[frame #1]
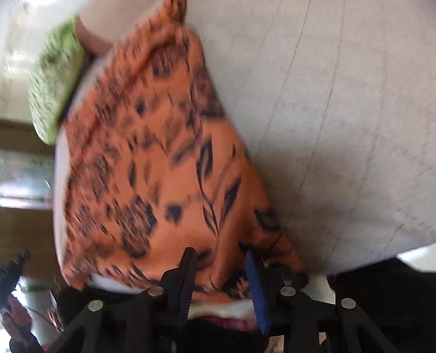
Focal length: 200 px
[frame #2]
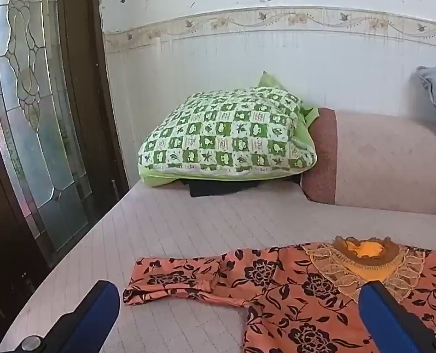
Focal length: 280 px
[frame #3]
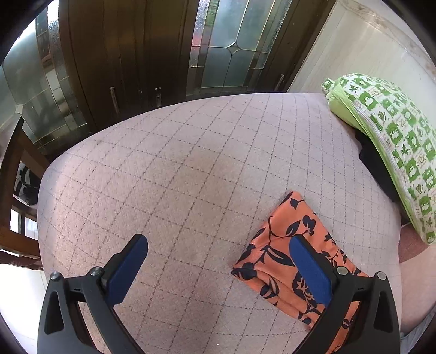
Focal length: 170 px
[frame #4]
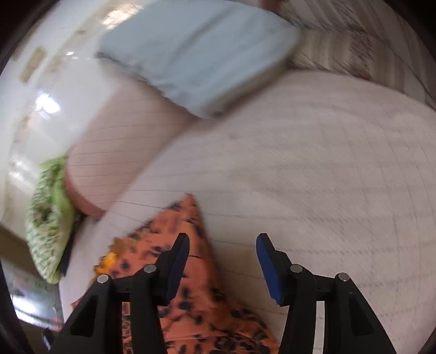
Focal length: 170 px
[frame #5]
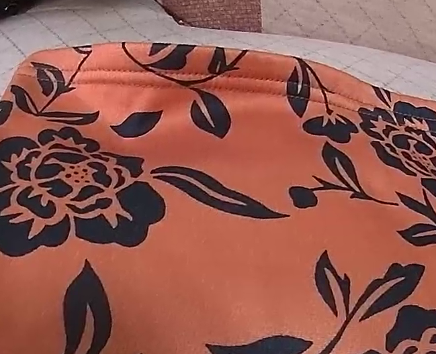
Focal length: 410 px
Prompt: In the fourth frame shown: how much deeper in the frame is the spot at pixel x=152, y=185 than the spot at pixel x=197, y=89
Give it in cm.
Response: The front-to-back separation from the spot at pixel x=197, y=89 back to the spot at pixel x=152, y=185 is 9.6 cm.

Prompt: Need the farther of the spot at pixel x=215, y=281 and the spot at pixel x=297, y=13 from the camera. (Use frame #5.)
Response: Seen from the camera, of the spot at pixel x=215, y=281 and the spot at pixel x=297, y=13 the further one is the spot at pixel x=297, y=13.

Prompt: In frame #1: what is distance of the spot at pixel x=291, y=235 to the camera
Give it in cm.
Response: The spot at pixel x=291, y=235 lies at roughly 12.4 cm from the camera.

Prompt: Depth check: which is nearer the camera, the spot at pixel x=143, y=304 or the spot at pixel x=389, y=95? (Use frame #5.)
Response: The nearer to the camera, of the spot at pixel x=143, y=304 and the spot at pixel x=389, y=95, is the spot at pixel x=143, y=304.

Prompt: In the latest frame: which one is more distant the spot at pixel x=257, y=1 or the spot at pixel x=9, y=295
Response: Of the spot at pixel x=257, y=1 and the spot at pixel x=9, y=295, the more remote from the camera is the spot at pixel x=257, y=1.

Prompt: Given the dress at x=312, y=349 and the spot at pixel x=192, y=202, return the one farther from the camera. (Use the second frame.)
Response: As for the dress at x=312, y=349 and the spot at pixel x=192, y=202, the farther away is the spot at pixel x=192, y=202.

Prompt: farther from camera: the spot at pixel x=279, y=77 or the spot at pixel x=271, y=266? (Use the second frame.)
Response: Comparing the spot at pixel x=271, y=266 and the spot at pixel x=279, y=77, the more distant object is the spot at pixel x=279, y=77.

